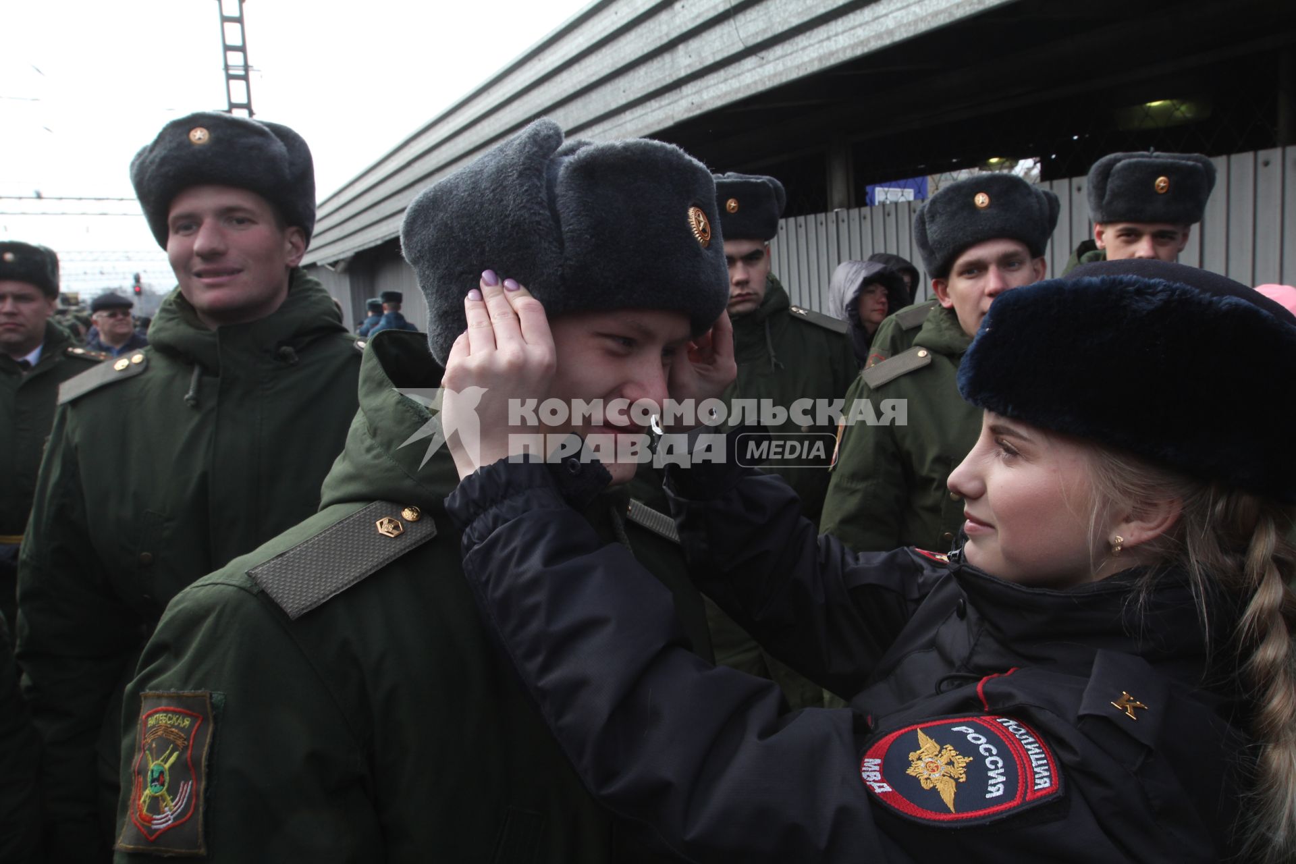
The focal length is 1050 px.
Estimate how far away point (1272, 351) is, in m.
0.725
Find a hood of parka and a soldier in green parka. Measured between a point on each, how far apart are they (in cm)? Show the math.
Hood of parka: at (248, 337), depth ≈ 132.2 cm
Soldier in green parka: at (775, 386), depth ≈ 205.0 cm
Difference in the image plane ≈ 75.2 cm
Depth difference = 205.0 - 132.2 = 72.8 cm
Total distance = sqrt(difference in the image plane^2 + depth difference^2) = sqrt(75.2^2 + 72.8^2) = 104.7 cm
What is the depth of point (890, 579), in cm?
104.2
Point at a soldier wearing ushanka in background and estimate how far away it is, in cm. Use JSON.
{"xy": [923, 373], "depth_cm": 164.9}
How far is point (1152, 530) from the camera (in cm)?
78.0
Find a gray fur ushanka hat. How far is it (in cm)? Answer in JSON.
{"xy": [569, 231], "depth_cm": 79.7}
